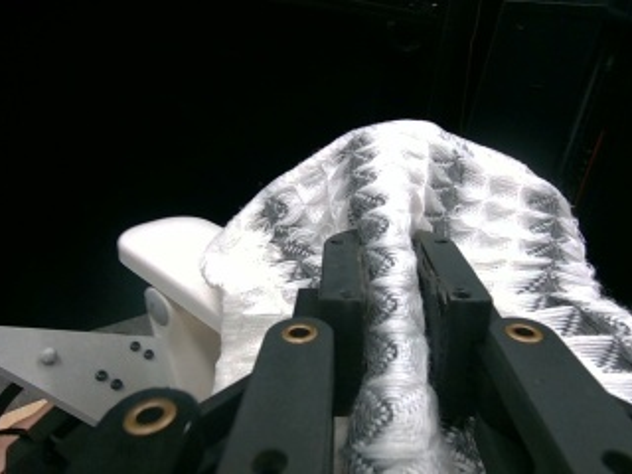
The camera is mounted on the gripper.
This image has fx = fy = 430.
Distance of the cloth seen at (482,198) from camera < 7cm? Nope.
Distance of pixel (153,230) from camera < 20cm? Yep.
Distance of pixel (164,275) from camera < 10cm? Nope.
